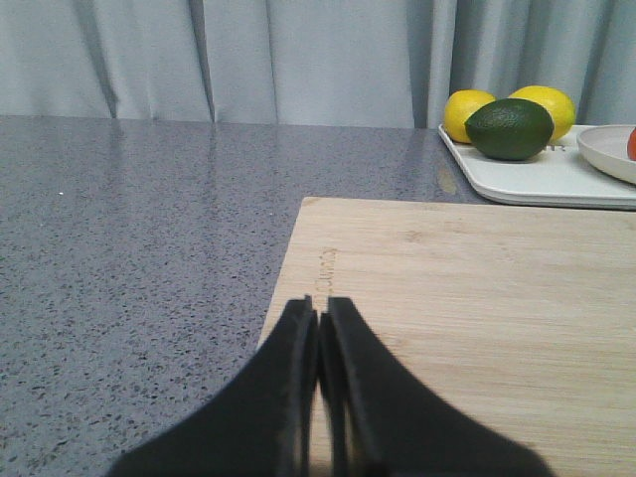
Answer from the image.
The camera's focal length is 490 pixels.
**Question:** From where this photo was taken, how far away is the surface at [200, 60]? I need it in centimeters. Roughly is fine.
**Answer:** Close to 65 cm.

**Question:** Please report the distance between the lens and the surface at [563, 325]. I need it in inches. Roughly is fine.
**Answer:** About 9 in.

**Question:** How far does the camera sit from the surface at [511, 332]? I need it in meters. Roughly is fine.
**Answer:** Around 0.23 m.

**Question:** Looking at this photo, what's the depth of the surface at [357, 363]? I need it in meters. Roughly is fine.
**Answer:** Its depth is about 0.09 m.

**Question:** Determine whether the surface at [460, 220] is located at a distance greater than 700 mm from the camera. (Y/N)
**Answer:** N

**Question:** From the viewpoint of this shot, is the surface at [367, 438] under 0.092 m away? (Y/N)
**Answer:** Y

